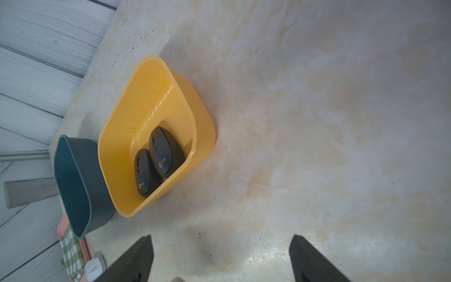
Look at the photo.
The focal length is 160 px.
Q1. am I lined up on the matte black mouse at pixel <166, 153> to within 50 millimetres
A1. Nope.

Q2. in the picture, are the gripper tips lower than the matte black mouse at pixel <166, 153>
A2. Yep.

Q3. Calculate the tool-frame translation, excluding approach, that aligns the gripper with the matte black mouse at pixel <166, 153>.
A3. Left 93 millimetres, then down 37 millimetres.

